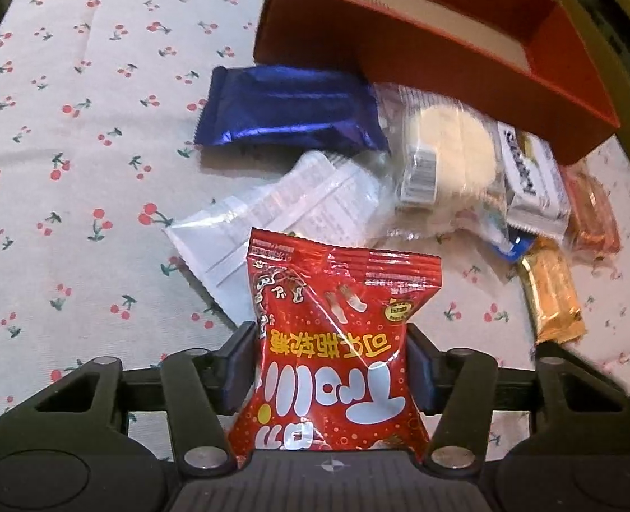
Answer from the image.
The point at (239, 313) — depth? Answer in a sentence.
The depth of the point at (239, 313) is 182 mm.

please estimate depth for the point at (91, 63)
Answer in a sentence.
Along the camera's viewing axis, the point at (91, 63) is 220 mm out.

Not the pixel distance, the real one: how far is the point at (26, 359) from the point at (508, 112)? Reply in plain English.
Straight-line distance, the point at (26, 359) to the point at (508, 112): 336 mm.

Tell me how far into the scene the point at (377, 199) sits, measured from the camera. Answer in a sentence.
Measured from the camera, the point at (377, 199) is 221 mm away.

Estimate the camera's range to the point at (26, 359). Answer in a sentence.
The point at (26, 359) has a depth from the camera of 155 mm.

